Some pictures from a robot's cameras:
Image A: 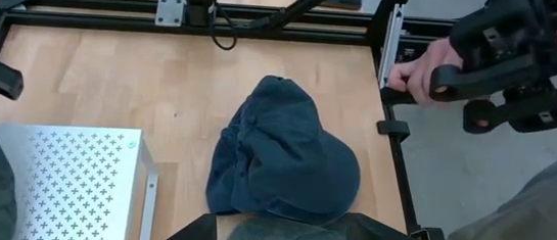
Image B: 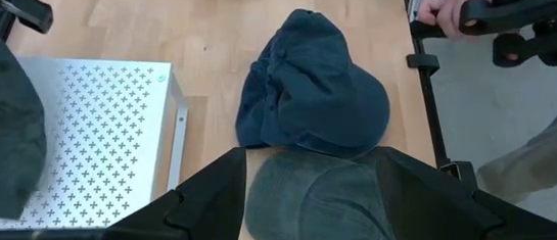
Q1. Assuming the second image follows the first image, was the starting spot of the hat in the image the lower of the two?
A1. Yes.

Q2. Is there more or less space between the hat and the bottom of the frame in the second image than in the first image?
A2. More.

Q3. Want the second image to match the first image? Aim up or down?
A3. Up.

